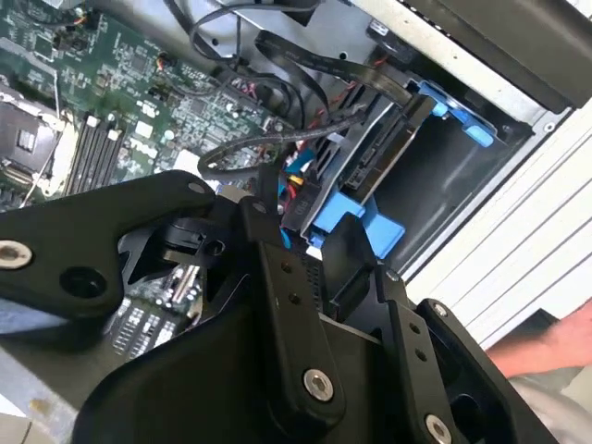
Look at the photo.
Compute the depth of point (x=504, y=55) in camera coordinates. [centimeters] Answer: 16.4
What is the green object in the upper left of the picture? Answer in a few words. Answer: A computer motherboard
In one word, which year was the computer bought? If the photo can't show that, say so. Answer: Unknown
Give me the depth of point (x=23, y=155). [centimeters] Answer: 36.1
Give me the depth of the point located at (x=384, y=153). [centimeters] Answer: 21.0
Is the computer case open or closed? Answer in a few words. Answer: Open, with its insides showing
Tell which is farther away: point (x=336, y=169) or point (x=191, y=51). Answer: point (x=191, y=51)
